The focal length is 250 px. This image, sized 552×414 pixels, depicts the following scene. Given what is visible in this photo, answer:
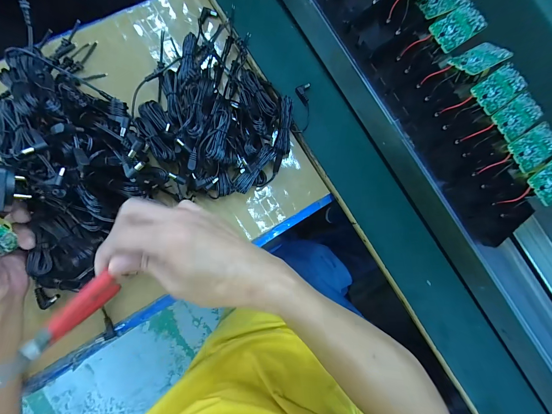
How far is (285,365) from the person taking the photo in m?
0.34

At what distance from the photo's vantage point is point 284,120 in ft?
1.12

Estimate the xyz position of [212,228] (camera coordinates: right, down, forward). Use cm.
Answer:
(-5.3, 1.8, 21.1)

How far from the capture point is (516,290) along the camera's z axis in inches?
11.98

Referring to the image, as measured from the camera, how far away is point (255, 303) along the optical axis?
19.6 centimetres

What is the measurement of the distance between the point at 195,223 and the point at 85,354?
0.881 feet

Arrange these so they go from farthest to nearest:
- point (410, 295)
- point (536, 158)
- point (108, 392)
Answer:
point (108, 392), point (410, 295), point (536, 158)

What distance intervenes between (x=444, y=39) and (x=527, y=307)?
1.086 ft

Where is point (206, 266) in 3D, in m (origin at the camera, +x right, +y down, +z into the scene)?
(-0.052, 0.045, 0.190)

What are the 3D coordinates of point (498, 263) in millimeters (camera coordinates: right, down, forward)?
(265, 68, 299)

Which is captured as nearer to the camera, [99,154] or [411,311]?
[99,154]

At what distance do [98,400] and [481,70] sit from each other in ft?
4.49

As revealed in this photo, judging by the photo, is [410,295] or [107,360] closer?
[410,295]

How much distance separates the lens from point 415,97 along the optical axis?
0.32 meters

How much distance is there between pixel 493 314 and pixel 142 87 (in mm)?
572

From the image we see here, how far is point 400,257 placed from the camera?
0.36m

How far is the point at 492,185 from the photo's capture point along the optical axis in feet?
0.99

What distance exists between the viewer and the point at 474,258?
1.044 feet

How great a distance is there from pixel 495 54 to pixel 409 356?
349mm

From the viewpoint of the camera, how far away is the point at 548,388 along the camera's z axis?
1.080ft

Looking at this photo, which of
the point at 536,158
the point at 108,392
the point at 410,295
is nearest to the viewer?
the point at 536,158

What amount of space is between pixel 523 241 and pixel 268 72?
1.318ft
